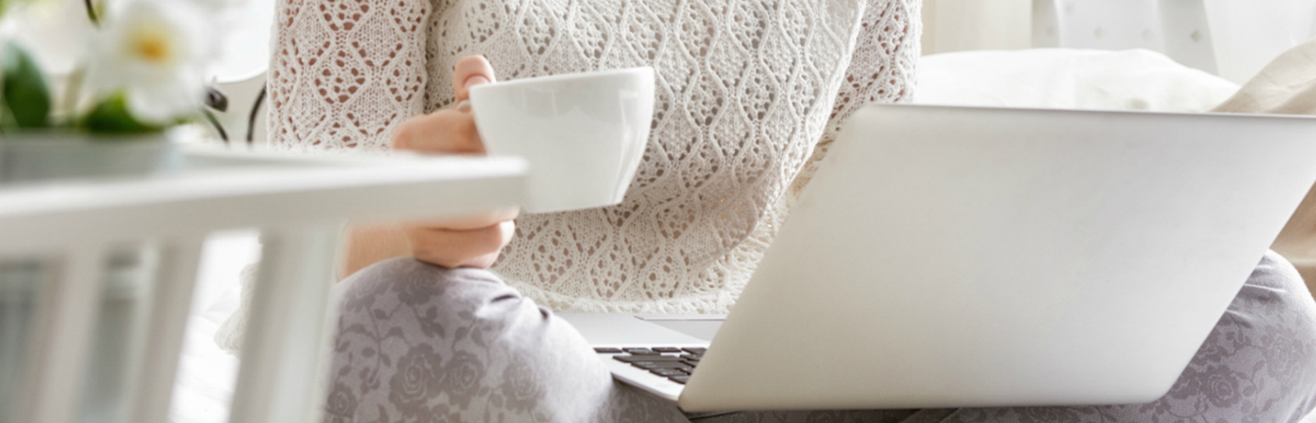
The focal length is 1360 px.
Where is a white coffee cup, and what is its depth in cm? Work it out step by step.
Position in the image: (570, 133)
Endpoints: (476, 125), (648, 136)
Span in pixels = √((648 - 476)² + (136 - 125)²) = 172 px
True span ≈ 9.5 cm
Distance from the camera = focal length · true span / span in pixels = 1360 · 9.5 / 172 = 75.1 cm
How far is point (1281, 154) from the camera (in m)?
0.98
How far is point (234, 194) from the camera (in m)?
0.49
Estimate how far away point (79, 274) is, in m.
0.50
